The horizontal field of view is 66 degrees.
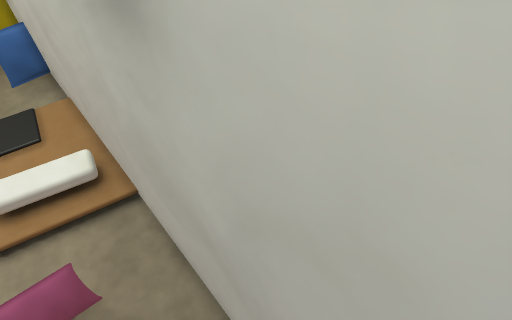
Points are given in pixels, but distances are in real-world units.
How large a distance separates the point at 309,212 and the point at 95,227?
1.171m

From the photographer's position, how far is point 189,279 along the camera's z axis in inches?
45.75

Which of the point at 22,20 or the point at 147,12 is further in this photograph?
the point at 22,20

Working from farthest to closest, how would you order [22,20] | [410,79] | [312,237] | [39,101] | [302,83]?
[39,101]
[22,20]
[312,237]
[302,83]
[410,79]

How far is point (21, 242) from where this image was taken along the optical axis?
1.254 m

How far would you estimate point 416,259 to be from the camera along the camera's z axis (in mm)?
217

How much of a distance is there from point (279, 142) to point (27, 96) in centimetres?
187.2

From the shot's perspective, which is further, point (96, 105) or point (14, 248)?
point (14, 248)

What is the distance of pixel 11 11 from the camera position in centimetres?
187.0

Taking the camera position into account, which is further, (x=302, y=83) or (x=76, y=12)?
(x=76, y=12)

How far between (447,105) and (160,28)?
0.281 m

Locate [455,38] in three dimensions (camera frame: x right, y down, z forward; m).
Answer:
(0.067, -0.041, 0.133)

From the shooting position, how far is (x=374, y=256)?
0.253m

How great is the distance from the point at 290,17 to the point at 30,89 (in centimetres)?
196.8

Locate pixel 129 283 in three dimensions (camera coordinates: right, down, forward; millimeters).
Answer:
(-375, 366, 1166)

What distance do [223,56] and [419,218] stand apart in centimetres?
17.1

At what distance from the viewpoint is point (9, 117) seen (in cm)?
160.9

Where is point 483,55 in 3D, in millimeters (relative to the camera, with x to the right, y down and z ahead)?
(74, -34, 128)

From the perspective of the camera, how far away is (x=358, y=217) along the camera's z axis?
0.802 ft

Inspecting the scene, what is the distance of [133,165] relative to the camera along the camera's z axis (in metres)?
1.079

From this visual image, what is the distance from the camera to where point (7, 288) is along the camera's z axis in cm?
118.2

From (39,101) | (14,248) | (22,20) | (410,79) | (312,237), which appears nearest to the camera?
(410,79)

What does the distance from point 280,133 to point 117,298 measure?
3.442ft
